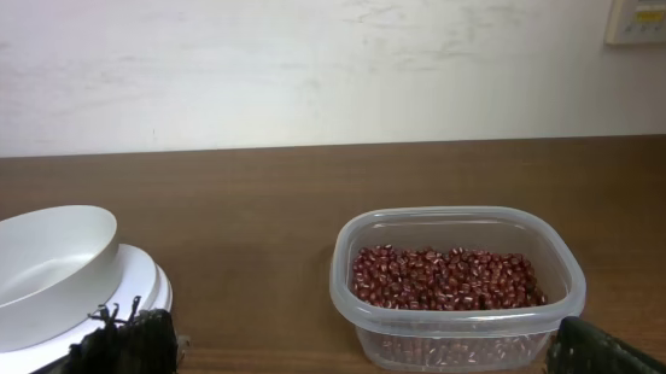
Distance from the fingertips to the bowl near (x=59, y=286): 9.8 inches.
